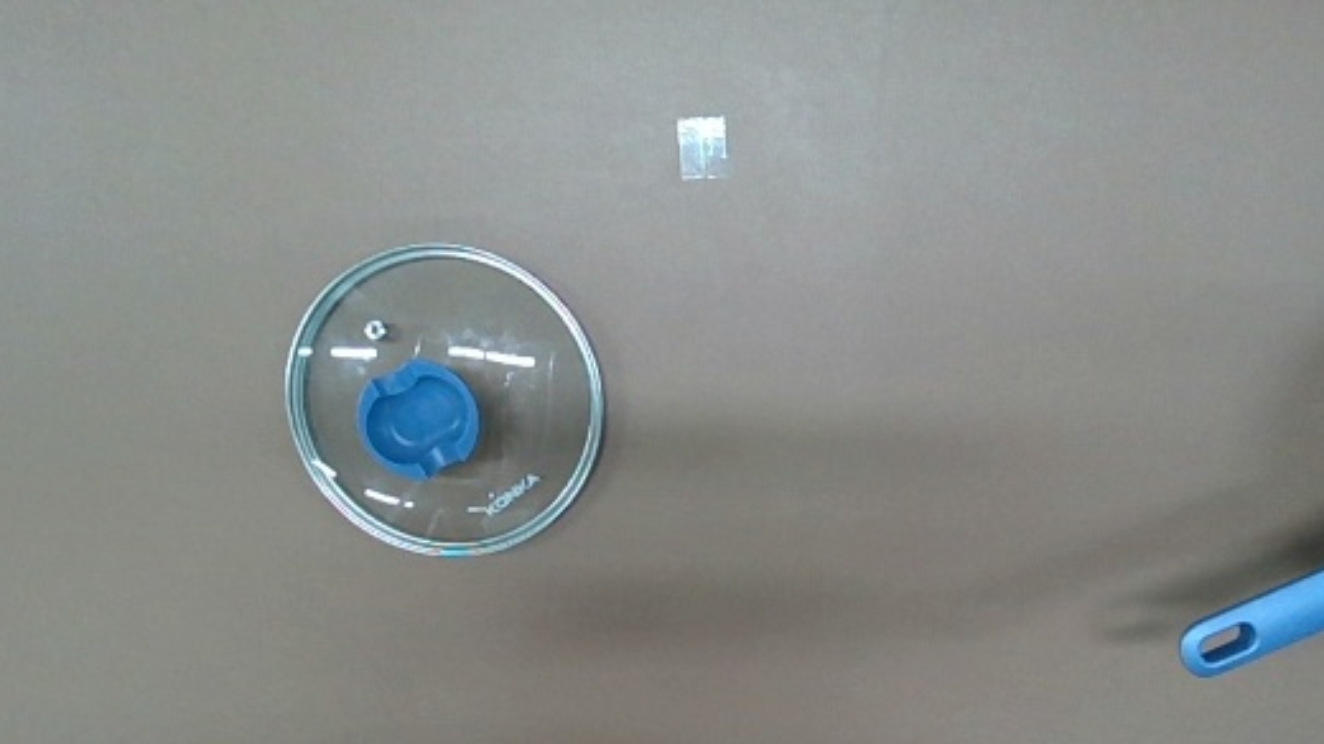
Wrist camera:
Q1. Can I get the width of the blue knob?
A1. About 5.9cm across.

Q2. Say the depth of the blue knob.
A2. Depth: 49.5cm.

